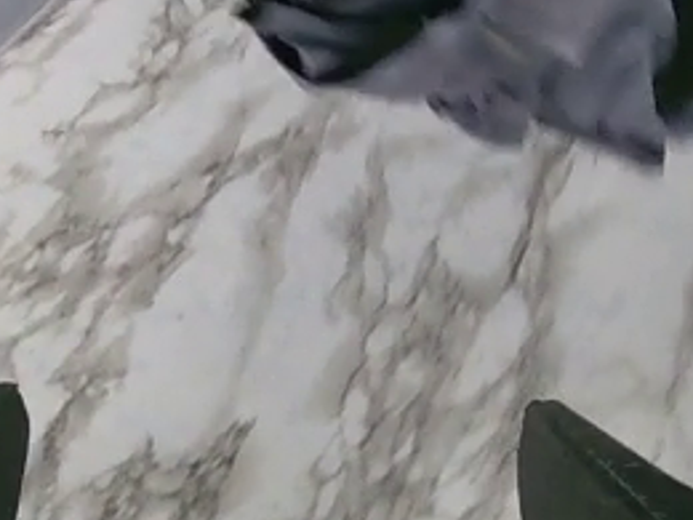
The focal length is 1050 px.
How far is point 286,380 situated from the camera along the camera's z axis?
1.885 ft

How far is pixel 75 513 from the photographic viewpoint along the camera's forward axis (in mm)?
542

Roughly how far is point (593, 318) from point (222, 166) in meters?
0.248

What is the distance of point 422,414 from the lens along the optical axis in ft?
1.823

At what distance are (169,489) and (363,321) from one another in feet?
0.466

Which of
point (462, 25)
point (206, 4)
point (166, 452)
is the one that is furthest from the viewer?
point (206, 4)

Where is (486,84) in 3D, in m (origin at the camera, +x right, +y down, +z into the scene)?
(0.028, -0.035, 0.209)

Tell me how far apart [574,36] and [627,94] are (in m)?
0.032

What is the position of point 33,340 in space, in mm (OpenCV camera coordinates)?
(-184, 47, 604)

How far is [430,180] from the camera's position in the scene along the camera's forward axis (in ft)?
2.107

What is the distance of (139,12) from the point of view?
0.751 meters

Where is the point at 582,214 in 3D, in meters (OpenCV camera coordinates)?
(0.137, -0.026, 0.617)

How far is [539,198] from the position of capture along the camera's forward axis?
2.057 ft

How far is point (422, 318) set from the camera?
588 mm

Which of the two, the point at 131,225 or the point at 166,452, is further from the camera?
the point at 131,225

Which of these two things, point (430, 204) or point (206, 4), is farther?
point (206, 4)

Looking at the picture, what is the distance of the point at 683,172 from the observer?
627 mm

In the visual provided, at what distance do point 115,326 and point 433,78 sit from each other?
432 millimetres

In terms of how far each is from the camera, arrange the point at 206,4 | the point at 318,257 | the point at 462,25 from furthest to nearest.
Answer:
1. the point at 206,4
2. the point at 318,257
3. the point at 462,25

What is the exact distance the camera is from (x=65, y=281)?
0.626m

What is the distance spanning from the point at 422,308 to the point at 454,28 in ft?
1.345

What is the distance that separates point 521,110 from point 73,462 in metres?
0.406

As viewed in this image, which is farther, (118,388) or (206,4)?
(206,4)
